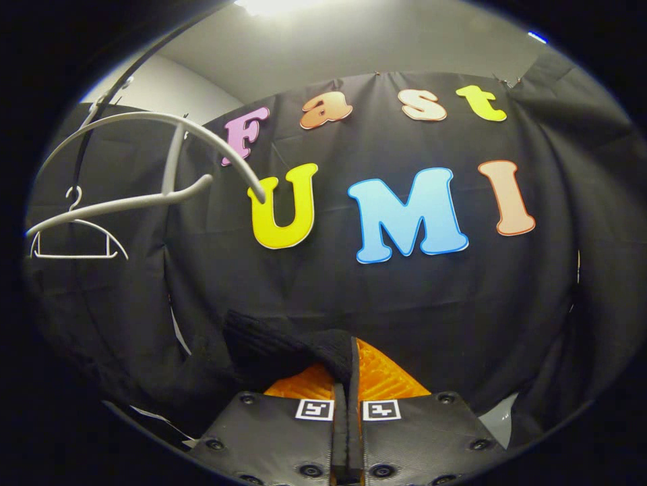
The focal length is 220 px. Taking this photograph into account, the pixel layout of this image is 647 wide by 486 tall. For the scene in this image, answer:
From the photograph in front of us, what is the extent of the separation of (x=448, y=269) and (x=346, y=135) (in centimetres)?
64.0

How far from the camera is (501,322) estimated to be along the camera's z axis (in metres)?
0.469

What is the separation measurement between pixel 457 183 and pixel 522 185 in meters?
0.265

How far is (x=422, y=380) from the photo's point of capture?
1.710ft

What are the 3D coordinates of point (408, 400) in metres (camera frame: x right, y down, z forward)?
(0.030, 0.068, 0.056)

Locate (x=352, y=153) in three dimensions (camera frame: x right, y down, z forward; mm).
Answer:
(95, -357, 695)

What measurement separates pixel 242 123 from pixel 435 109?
2.939ft

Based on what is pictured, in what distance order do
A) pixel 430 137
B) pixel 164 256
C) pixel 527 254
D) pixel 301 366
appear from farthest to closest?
pixel 164 256, pixel 430 137, pixel 527 254, pixel 301 366

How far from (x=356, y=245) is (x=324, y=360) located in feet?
1.839

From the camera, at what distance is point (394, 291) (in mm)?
588

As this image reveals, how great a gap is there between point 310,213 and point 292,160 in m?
0.267

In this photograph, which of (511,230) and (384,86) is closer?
(511,230)

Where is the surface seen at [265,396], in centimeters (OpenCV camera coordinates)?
(-2.6, 6.9, 6.3)

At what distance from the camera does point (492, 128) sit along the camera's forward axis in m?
0.517

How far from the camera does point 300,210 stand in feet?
2.352

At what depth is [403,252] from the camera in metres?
0.598

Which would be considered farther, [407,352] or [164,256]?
[164,256]

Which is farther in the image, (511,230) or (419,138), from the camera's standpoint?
(419,138)

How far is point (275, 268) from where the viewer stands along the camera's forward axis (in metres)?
0.704

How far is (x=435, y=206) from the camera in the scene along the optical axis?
580 millimetres

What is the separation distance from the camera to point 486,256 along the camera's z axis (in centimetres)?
51.1

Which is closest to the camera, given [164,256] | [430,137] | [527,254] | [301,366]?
[301,366]

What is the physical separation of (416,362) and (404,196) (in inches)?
23.61
